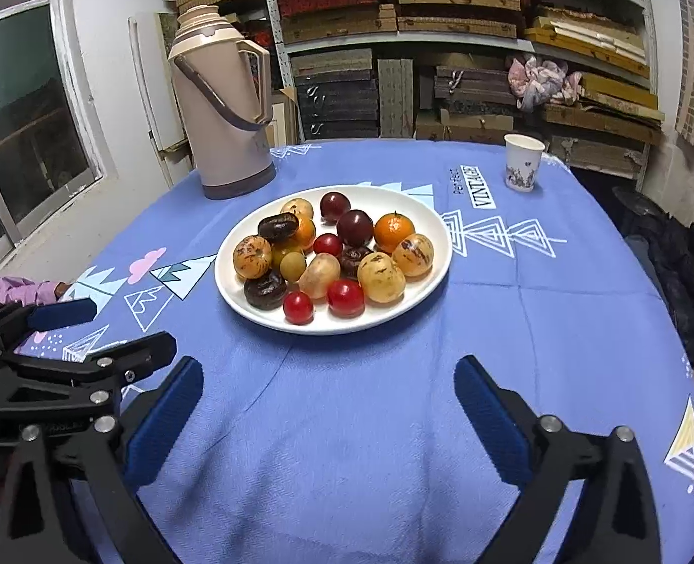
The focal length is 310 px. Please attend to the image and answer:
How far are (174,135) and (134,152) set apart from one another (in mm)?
283

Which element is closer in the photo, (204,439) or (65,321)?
(65,321)

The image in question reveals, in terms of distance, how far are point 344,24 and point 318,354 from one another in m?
1.392

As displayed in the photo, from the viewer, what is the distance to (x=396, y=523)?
15.0cm

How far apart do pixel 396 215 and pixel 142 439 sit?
0.307 metres

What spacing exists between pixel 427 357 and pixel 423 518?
0.436 ft

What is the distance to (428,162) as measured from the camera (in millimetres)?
555

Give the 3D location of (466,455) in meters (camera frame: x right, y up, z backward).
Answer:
(0.086, -0.122, -0.179)

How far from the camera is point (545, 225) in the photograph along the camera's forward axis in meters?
0.367

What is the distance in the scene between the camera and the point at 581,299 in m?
0.261

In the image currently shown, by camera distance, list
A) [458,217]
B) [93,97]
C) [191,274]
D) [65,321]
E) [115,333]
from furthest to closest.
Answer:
[93,97] > [458,217] > [191,274] > [115,333] > [65,321]

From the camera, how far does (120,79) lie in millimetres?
932

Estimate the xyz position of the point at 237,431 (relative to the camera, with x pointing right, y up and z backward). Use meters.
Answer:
(-0.084, -0.118, -0.208)

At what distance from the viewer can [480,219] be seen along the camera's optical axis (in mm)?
393

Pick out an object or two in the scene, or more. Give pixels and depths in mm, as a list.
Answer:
- paper cup (524,163): 411 mm
- mandarin (393,232): 319 mm

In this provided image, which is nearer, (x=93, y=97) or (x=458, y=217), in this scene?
(x=458, y=217)

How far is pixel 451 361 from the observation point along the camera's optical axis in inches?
9.44

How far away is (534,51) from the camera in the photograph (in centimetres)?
85.9
